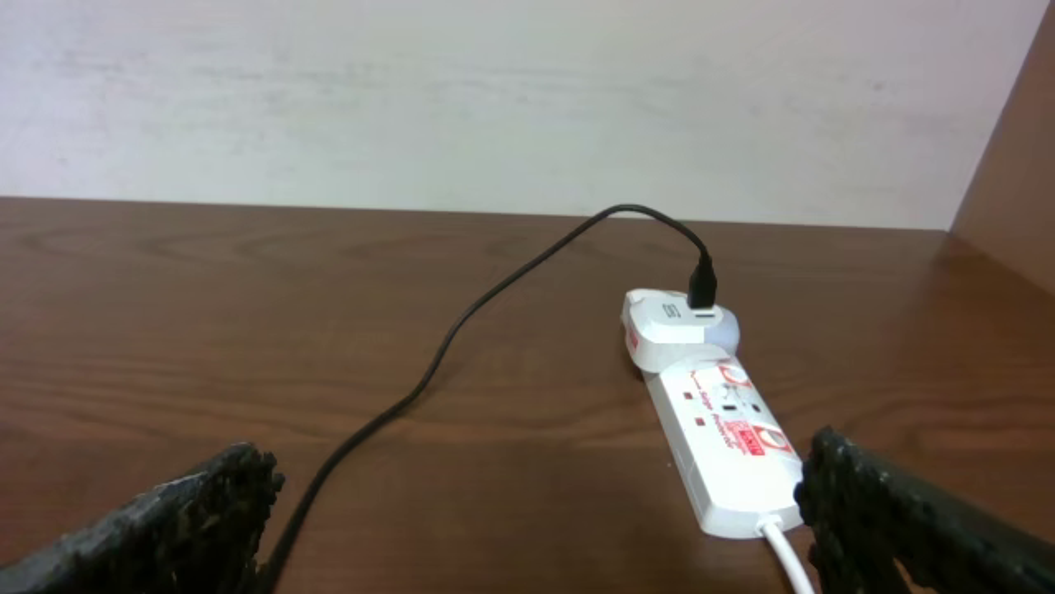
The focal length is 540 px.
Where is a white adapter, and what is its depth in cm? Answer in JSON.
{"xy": [737, 461], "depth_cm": 28.6}
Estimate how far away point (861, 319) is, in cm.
46.2
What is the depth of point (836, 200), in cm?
63.5
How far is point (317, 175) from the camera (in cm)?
59.2
